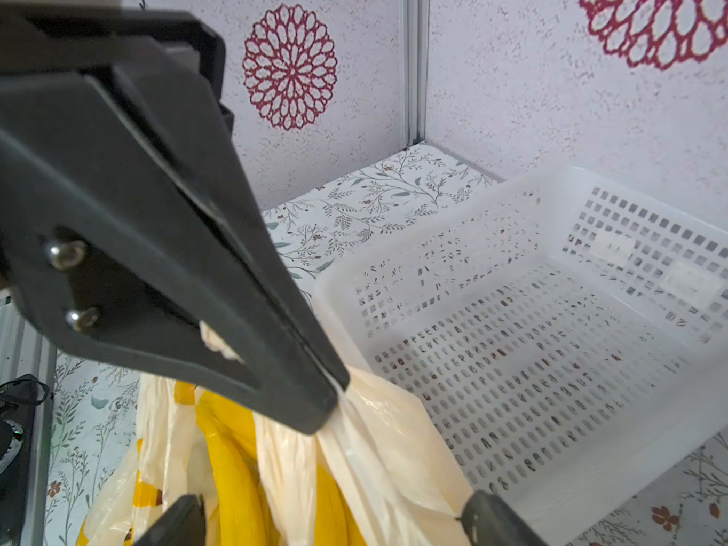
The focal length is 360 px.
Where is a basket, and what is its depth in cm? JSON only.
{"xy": [584, 325], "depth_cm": 39.2}
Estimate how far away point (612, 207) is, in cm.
39.1
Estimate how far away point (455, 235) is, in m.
0.390
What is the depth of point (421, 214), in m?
0.572
